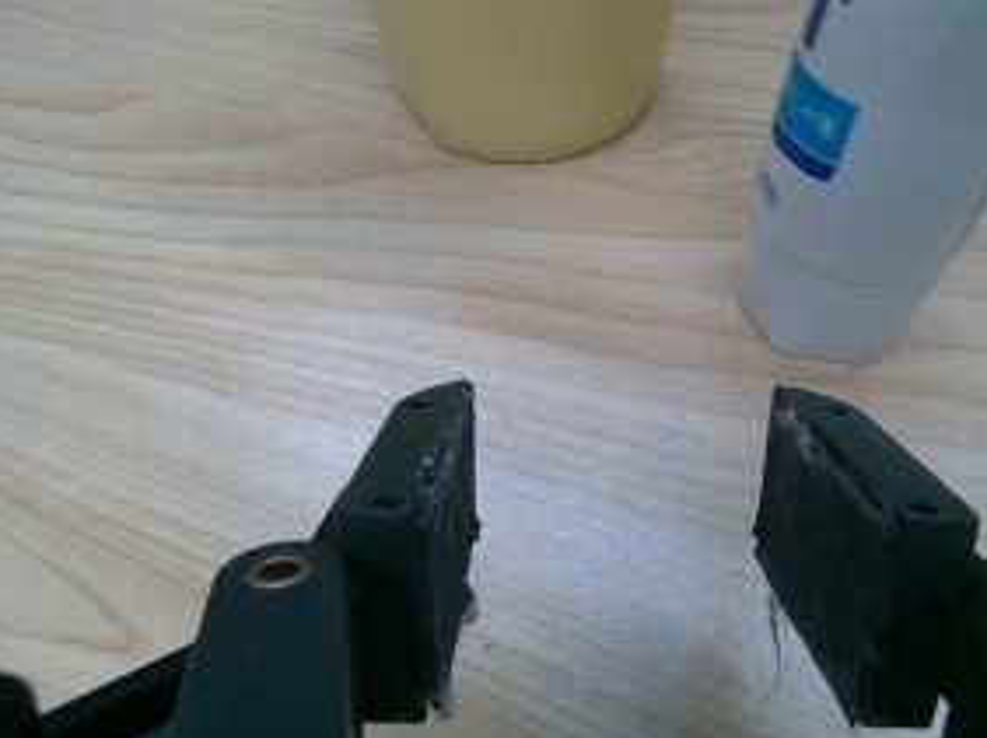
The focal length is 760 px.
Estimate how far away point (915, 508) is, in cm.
7.2
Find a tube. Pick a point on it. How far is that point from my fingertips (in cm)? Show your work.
Where the fingertips would meet: at (619, 463), depth ≈ 11.2 cm
Tube: at (894, 166), depth ≈ 11.2 cm
Ahead = object depth - fingertip depth = 11.2 - 11.2 = 0.0 cm
Right of the fingertips ≈ 4.1 cm
Down from the fingertips ≈ -4.4 cm
Total distance = sqrt(ahead^2 + right^2 + down^2) = sqrt(0.0^2 + 4.1^2 + (-4.4)^2) = 6.0 cm
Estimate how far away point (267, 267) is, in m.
0.175
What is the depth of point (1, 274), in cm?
17.6
